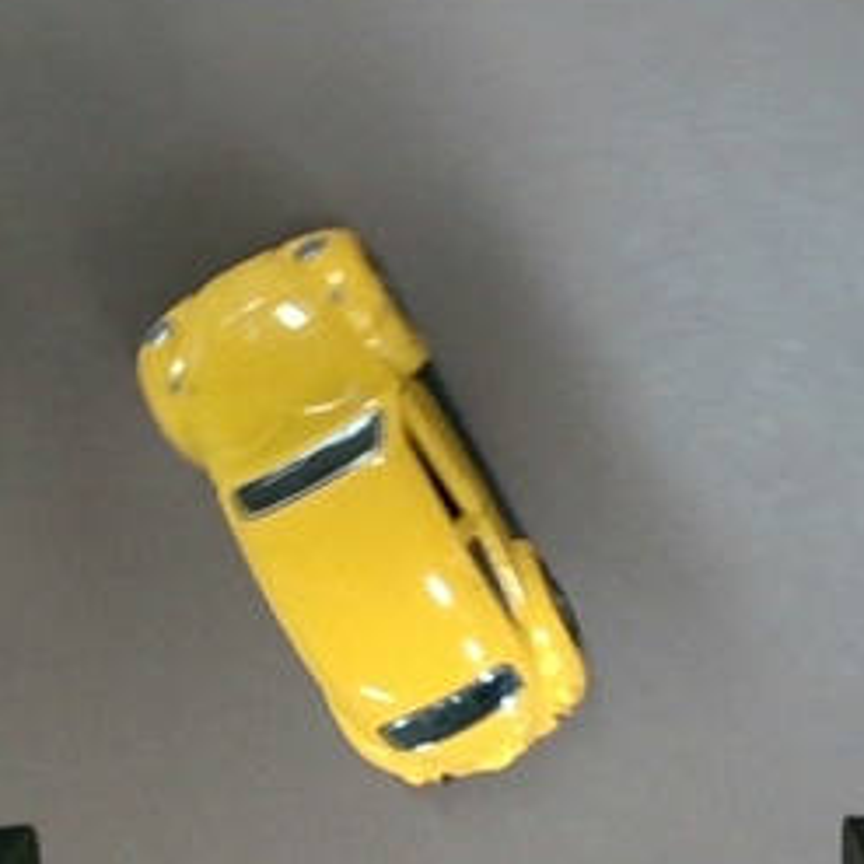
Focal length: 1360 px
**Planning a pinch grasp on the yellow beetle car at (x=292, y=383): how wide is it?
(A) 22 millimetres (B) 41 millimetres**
B

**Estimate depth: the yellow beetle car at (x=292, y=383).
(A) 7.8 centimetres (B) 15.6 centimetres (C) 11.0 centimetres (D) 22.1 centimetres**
D

